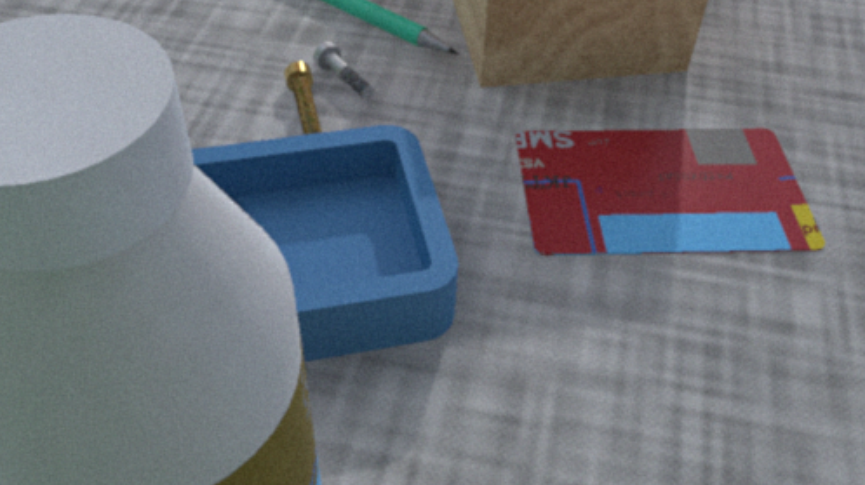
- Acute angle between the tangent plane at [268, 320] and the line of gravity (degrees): 25°
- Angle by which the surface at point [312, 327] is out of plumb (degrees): 0°
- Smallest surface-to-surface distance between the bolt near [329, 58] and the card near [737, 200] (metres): 0.050 metres
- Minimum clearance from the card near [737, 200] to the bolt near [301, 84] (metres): 0.061 metres
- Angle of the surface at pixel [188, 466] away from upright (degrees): 0°
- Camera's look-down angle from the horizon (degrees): 48°
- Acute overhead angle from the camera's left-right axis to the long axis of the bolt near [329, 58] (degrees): 53°
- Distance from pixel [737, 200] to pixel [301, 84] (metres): 0.143 metres
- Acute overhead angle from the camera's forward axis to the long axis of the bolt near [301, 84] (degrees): 16°
